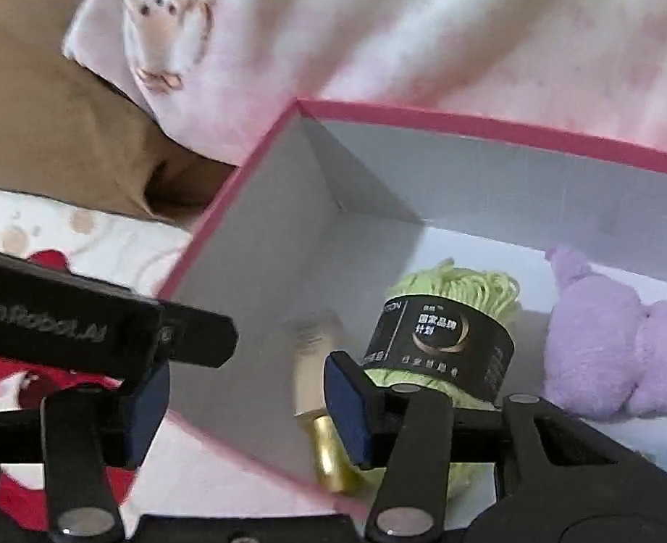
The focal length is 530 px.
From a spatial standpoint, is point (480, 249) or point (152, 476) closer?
point (152, 476)

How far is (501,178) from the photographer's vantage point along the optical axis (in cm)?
31.4

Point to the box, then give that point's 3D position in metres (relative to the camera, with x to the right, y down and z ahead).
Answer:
(540, 137), at (0.115, -0.070, 0.274)

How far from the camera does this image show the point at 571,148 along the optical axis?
26.9cm

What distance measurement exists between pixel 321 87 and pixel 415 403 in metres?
0.281

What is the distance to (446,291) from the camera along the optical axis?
269 mm

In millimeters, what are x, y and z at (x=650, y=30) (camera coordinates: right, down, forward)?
(177, -123, 234)

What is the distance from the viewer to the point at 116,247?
1.424 ft

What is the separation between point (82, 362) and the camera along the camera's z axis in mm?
106

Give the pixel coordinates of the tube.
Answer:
[313,351]

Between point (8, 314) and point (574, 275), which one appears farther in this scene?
point (574, 275)

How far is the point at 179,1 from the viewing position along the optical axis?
0.328 meters

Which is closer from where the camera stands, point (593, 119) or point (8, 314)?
point (8, 314)

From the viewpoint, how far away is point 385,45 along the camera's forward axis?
12.09 inches

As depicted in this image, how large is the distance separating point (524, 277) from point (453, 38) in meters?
0.154

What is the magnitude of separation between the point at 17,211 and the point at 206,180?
236mm

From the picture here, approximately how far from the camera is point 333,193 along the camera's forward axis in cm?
39.6

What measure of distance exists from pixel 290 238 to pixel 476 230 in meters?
0.127

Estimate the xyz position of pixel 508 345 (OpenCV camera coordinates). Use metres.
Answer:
(0.090, 0.038, 0.265)
